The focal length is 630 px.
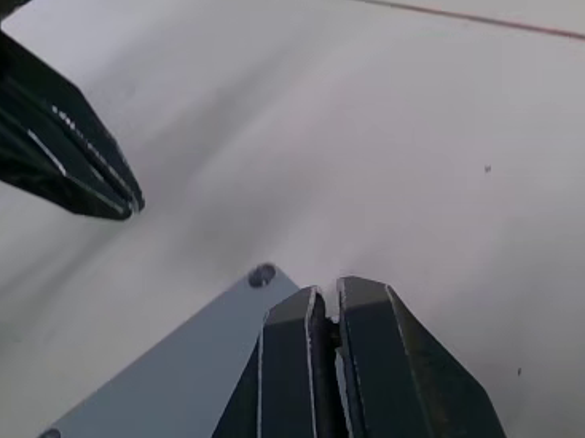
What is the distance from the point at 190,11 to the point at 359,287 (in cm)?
34.4

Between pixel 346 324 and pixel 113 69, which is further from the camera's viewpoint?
pixel 113 69

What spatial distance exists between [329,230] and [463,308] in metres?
0.060

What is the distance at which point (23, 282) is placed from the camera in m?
0.252

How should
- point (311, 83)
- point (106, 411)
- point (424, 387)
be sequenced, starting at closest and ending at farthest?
point (424, 387)
point (106, 411)
point (311, 83)

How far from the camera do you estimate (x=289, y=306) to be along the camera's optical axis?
0.105 metres

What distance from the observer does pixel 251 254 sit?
230mm

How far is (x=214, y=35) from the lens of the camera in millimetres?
374

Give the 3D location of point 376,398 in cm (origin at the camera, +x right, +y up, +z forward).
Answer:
(0.9, -1.9, 6.6)

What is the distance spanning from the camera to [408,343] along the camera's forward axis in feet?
0.242

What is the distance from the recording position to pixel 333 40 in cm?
33.6

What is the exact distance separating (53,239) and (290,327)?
211mm

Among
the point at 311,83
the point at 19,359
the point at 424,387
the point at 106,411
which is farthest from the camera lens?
the point at 311,83

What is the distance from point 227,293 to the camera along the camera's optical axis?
0.142 meters

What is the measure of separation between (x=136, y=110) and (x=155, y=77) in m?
0.032

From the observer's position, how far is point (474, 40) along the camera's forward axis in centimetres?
29.8

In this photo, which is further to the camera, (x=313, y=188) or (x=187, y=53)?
(x=187, y=53)

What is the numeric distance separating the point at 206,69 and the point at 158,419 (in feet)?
0.831

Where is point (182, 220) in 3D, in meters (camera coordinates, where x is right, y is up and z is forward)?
(-0.045, -0.001, 0.255)

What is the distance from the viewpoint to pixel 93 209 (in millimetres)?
156

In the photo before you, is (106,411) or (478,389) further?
(106,411)

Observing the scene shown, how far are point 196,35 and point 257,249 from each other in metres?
0.197

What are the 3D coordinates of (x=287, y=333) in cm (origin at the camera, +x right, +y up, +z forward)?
(-0.1, -1.5, 8.3)
